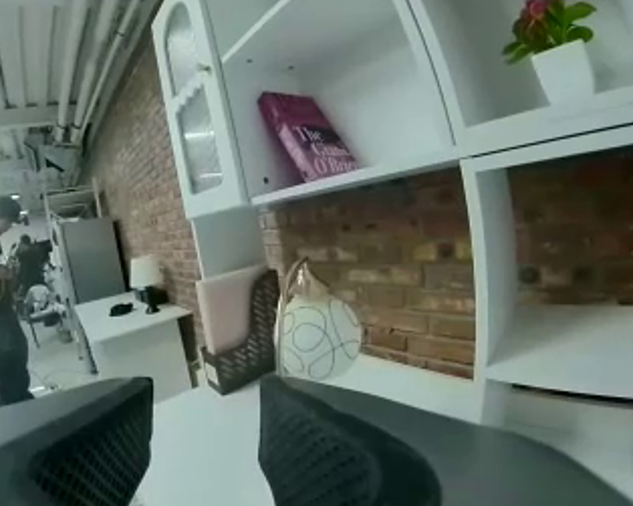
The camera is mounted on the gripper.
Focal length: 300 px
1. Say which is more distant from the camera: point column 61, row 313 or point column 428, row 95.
Point column 61, row 313, it's more distant.
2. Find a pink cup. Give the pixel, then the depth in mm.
I don't see the pink cup anywhere in the frame.
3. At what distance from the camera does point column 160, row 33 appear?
Close to 689 mm.
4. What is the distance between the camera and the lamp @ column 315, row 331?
Somewhere near 432 mm.
